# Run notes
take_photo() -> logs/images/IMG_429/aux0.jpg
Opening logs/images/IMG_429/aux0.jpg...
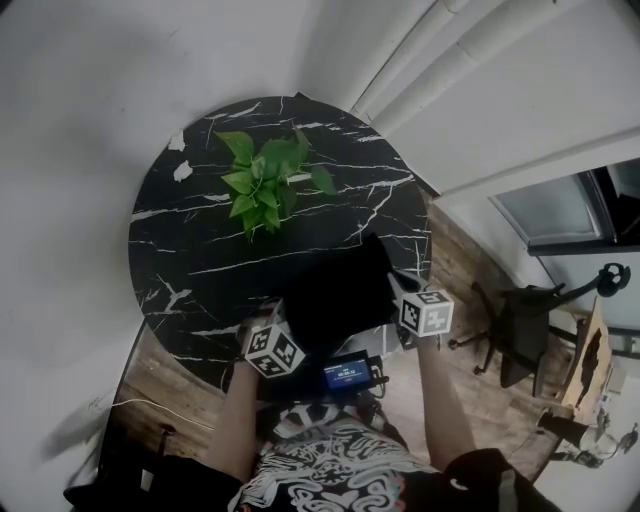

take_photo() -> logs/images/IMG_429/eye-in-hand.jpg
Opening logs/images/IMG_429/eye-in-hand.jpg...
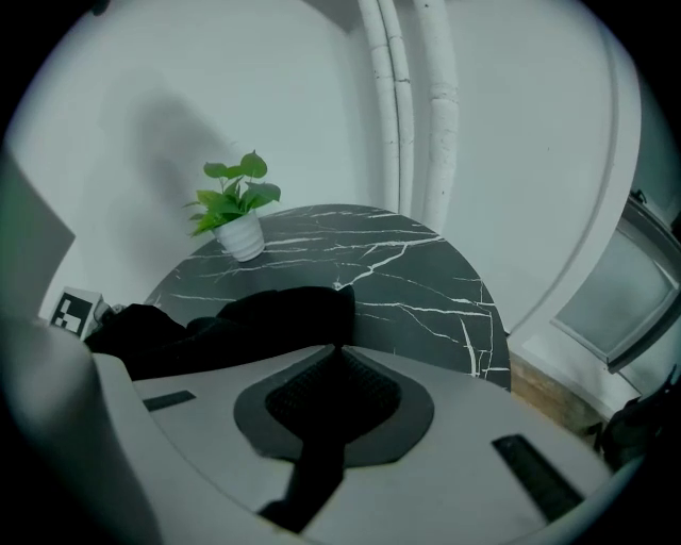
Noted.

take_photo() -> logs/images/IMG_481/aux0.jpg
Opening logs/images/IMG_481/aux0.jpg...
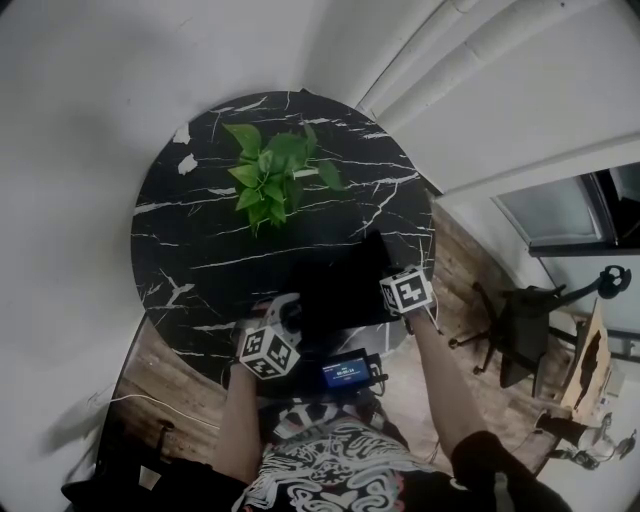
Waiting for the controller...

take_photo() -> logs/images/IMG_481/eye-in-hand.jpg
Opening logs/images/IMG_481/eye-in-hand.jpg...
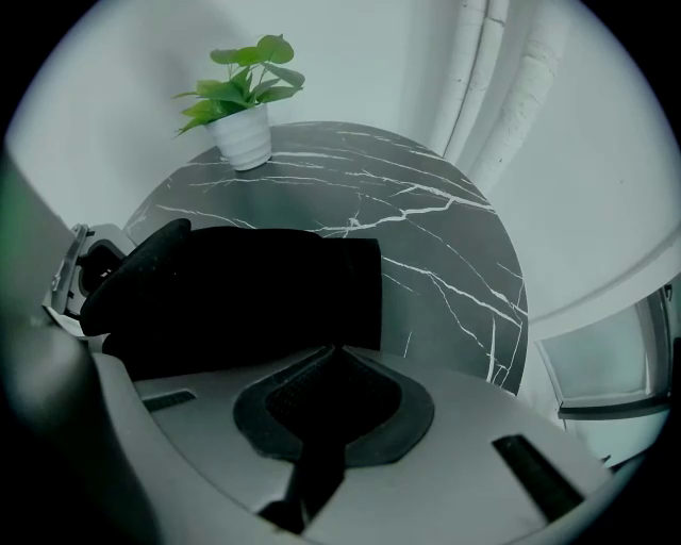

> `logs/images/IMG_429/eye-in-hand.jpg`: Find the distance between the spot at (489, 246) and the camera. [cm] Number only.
53
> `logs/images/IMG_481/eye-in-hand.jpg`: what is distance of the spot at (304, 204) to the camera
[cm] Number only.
18
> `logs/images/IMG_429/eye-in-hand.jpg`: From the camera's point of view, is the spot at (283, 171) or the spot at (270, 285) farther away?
spot at (283, 171)
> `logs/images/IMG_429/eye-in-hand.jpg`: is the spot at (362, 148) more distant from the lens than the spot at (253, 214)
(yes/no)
Yes.
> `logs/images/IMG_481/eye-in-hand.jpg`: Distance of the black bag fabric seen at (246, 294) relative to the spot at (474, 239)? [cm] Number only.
25
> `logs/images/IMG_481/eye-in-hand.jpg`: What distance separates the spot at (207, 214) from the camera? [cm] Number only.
18
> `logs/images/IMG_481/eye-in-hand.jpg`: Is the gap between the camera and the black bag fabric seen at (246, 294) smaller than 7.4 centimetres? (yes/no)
No.
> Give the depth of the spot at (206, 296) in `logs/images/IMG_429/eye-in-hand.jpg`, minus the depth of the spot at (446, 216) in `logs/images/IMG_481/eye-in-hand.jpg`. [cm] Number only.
9
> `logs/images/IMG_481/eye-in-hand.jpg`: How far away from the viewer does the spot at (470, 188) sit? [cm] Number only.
21
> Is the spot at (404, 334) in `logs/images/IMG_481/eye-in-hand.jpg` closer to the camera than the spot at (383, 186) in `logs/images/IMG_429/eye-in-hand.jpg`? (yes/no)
Yes.
